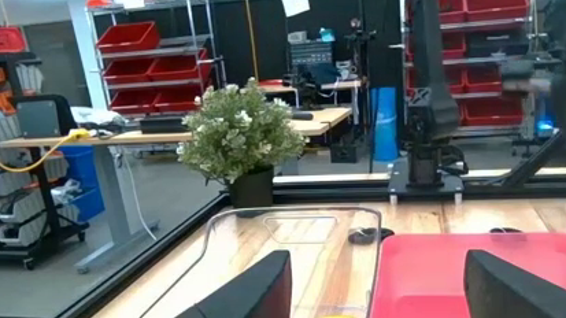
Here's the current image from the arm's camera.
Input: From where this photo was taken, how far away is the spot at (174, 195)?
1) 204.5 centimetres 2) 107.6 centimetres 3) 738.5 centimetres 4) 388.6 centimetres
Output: 4
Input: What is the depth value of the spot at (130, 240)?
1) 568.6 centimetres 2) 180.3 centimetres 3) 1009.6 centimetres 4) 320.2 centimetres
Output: 4
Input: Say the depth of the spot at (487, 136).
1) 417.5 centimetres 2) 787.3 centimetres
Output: 1
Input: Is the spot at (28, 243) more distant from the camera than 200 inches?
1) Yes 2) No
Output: 2
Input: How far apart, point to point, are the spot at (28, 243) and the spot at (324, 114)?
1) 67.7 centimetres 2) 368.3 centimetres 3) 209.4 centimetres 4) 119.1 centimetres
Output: 3
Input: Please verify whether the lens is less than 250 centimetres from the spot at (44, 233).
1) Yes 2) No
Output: 2
